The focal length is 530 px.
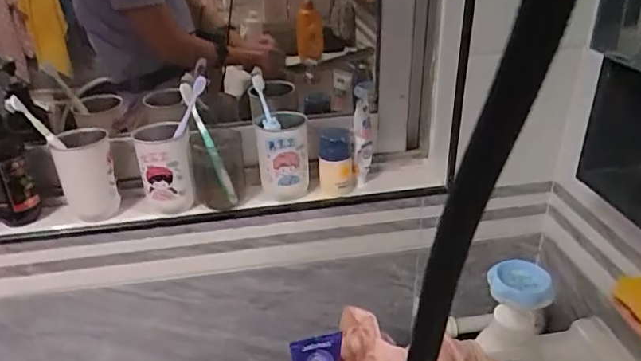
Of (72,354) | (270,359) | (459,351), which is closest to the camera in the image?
(459,351)

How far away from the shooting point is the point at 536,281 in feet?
2.079

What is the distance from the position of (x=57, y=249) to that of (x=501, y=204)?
2.305ft

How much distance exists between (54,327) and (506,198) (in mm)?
753

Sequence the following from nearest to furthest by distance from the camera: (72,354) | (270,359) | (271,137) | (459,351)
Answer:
(459,351) → (271,137) → (72,354) → (270,359)

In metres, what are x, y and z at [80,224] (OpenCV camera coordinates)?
(-0.352, 0.064, 0.775)

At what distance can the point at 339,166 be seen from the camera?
2.725 feet

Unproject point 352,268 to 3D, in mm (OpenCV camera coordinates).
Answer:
(52, 144, 871)

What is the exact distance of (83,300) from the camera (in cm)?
79.9

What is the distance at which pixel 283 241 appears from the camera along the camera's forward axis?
2.746 feet

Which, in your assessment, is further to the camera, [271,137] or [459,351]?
[271,137]

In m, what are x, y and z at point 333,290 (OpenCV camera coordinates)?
(0.021, 0.183, 0.890)

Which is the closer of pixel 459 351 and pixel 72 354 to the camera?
pixel 459 351

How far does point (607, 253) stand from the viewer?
0.958 m

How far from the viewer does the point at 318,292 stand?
884mm

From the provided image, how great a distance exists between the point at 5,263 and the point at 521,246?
0.844m

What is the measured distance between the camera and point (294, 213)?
2.679ft

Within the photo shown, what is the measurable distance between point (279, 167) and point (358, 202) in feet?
0.467

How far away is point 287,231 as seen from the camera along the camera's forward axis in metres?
0.831

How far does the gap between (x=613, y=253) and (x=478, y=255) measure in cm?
23.1

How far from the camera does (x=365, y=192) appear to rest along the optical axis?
846 millimetres

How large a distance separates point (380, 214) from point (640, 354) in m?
0.403
